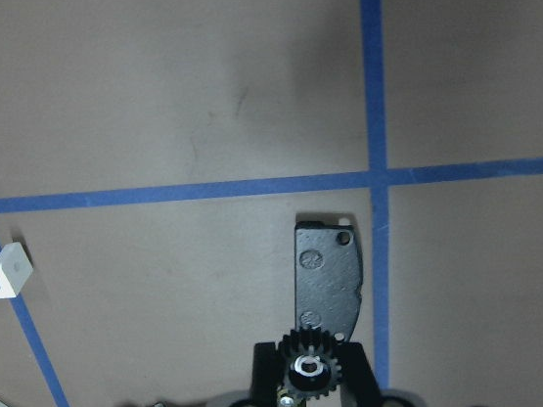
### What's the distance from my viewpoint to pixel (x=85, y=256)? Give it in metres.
0.289 m.

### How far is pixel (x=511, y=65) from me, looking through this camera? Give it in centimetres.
22.7 cm.

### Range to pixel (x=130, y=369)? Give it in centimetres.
32.9 cm.

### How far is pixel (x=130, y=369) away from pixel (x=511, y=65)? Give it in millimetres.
310 mm.

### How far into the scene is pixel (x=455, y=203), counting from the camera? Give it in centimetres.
26.1 cm.

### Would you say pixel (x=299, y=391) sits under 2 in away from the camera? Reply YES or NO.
NO.

